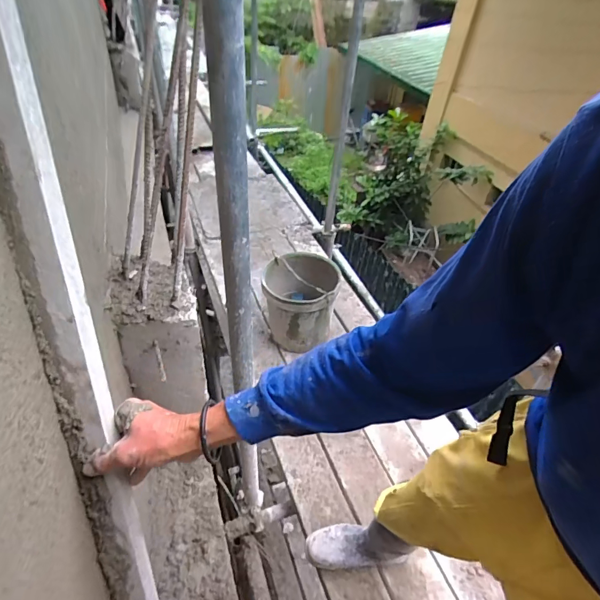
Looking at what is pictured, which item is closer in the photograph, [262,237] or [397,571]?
[397,571]

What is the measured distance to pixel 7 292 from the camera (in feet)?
1.219

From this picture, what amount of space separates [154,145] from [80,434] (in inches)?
30.91

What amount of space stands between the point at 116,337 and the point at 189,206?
1.715 meters

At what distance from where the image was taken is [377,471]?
1.387m

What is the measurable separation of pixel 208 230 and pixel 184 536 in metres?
1.725

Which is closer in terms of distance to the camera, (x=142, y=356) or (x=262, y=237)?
(x=142, y=356)

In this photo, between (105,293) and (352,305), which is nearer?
(105,293)

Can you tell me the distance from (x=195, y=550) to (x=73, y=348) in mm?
974

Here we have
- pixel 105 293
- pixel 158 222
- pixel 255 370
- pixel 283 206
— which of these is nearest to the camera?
pixel 105 293

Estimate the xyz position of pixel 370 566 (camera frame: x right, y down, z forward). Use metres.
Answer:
(0.201, 0.762, 1.148)

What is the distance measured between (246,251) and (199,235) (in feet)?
6.216

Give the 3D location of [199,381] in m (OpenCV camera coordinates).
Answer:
(-0.327, 0.264, 1.305)

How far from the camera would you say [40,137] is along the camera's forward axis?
371 mm

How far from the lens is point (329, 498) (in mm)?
1309

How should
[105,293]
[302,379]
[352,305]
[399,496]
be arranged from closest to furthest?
[302,379]
[399,496]
[105,293]
[352,305]

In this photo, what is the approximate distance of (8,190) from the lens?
1.231 feet

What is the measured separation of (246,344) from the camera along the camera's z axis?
84.5cm

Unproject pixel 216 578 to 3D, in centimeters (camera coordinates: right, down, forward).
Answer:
(-22.9, 76.6, 110.3)

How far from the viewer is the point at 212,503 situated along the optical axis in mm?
1268

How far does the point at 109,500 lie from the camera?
509mm

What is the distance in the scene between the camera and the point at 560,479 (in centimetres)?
31.4

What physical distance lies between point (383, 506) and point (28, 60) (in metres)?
0.882
